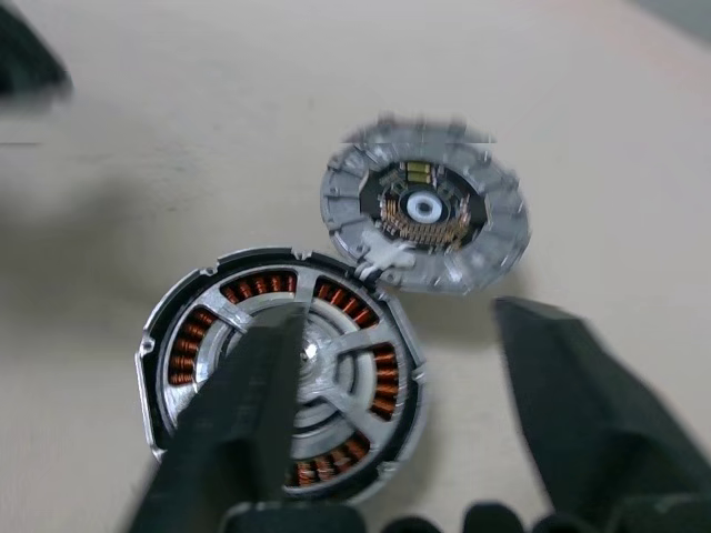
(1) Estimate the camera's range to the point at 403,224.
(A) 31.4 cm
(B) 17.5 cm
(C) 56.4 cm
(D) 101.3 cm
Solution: (B) 17.5 cm
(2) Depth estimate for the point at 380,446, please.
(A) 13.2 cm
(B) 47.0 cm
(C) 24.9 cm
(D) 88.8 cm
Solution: (A) 13.2 cm
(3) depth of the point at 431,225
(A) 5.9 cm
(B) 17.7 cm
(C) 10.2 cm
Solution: (B) 17.7 cm
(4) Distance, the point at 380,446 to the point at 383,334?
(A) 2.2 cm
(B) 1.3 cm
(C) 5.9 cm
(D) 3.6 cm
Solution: (D) 3.6 cm
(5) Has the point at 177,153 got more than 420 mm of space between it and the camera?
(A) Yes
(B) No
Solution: (B) No
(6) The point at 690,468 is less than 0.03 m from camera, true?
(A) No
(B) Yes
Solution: (A) No
